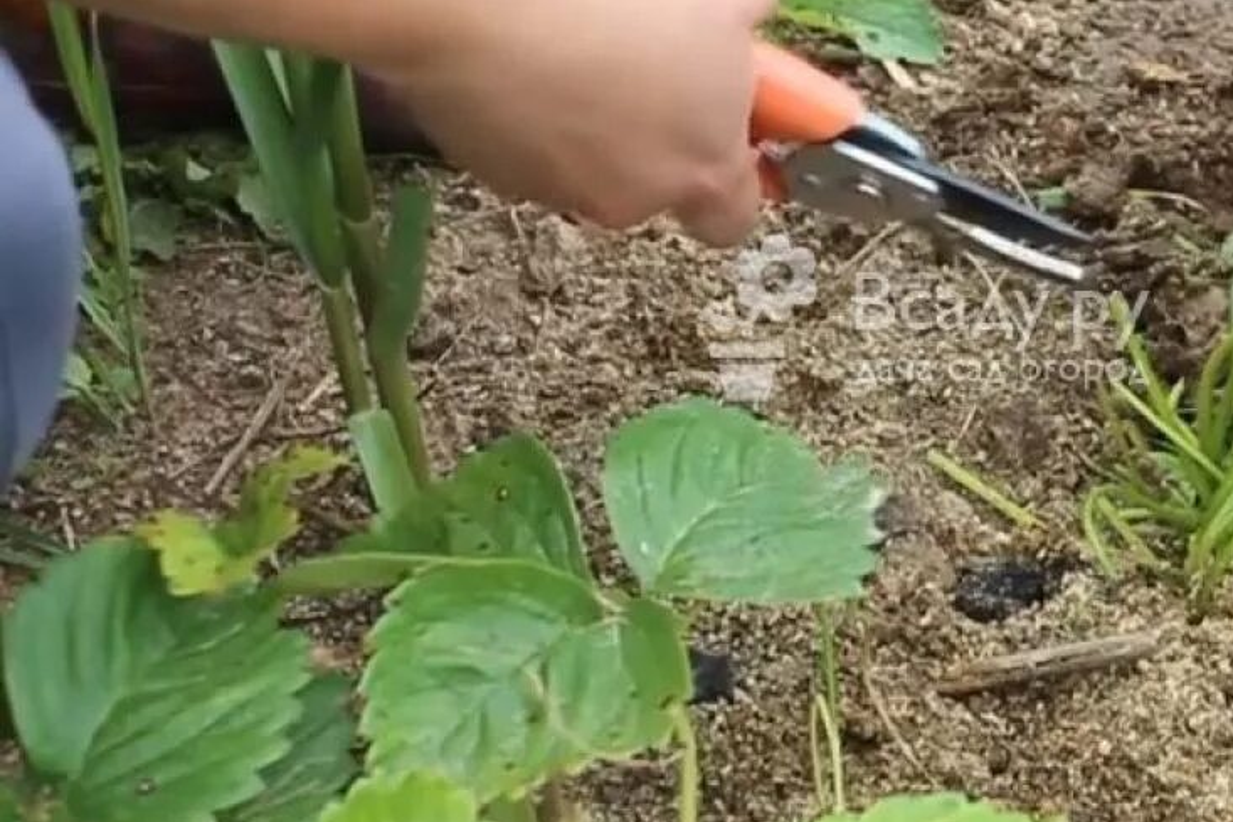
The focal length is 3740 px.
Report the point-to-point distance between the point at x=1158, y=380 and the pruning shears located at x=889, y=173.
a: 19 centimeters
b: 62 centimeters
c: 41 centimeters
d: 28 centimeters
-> a
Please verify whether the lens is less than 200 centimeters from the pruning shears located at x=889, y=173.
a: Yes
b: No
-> a
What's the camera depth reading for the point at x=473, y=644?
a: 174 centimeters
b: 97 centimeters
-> b
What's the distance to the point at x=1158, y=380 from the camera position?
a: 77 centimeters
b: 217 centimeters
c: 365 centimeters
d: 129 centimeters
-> d
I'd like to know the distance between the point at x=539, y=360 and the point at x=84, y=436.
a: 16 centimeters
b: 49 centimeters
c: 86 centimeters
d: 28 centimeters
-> a
